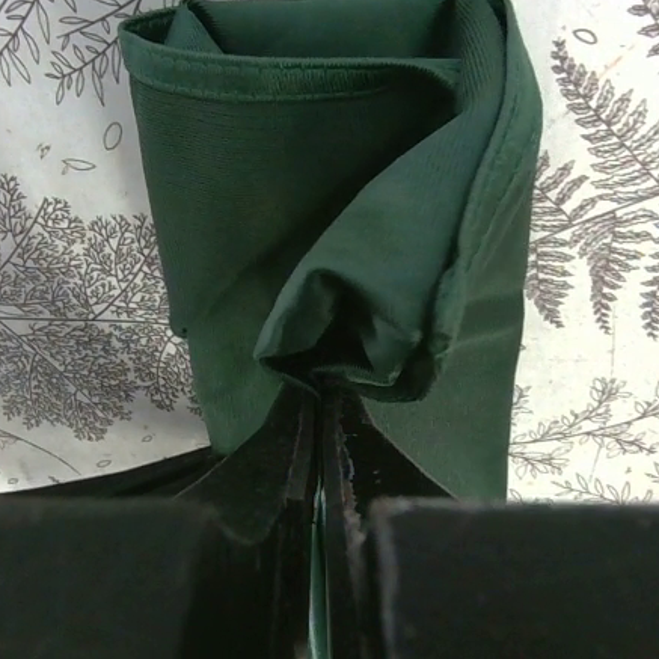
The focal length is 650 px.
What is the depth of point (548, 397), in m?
0.188
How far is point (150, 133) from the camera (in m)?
0.150
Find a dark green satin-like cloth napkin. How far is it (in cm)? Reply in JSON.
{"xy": [338, 107], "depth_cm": 13.5}
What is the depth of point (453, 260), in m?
0.129
